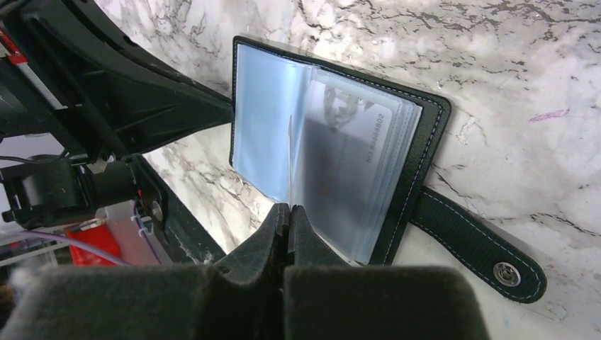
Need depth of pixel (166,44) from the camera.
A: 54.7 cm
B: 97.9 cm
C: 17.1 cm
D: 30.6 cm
D
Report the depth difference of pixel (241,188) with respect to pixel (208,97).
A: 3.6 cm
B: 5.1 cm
B
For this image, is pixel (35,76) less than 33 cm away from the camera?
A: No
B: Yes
B
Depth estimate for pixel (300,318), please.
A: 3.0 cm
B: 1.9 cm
A
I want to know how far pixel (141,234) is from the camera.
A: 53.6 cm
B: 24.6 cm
A
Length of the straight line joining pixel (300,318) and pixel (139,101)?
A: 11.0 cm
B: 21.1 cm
B
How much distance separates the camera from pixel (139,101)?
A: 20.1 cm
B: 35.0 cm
A
